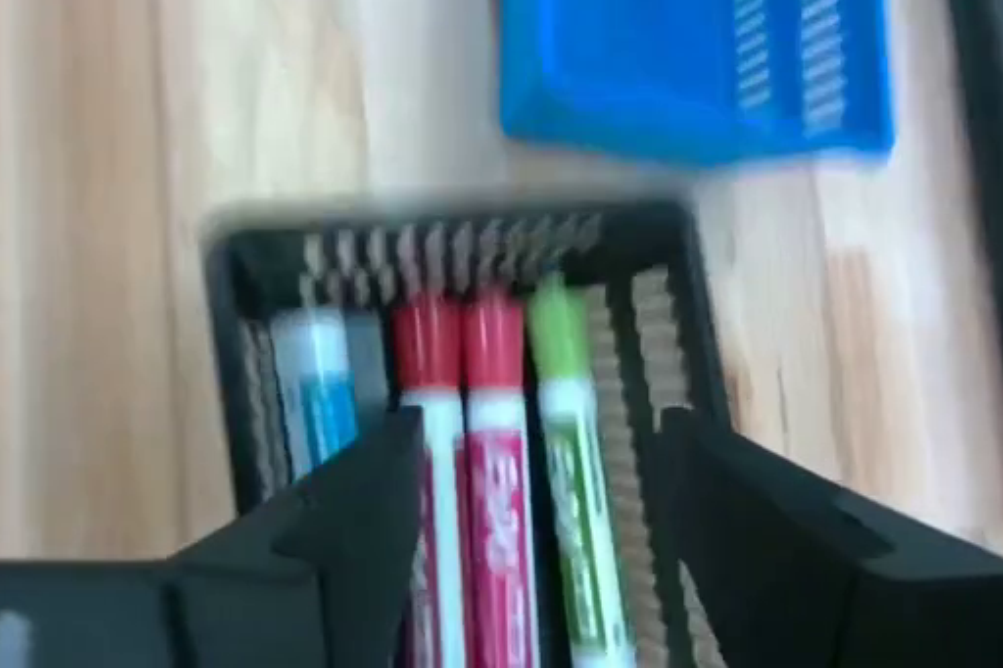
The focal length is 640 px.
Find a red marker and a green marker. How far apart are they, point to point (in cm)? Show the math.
Red marker: at (504, 580), depth ≈ 16.6 cm
Green marker: at (600, 635), depth ≈ 17.4 cm
Offset across the image ≈ 3.3 cm
Depth offset = 17.4 - 16.6 = 0.8 cm
Distance = √(offset across the image² + depth offset²) = √(3.3² + 0.8²) = 3.4 cm
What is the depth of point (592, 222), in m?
0.149
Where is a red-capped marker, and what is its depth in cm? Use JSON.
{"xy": [426, 318], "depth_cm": 16.2}
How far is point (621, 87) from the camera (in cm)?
22.3
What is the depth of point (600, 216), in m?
0.148
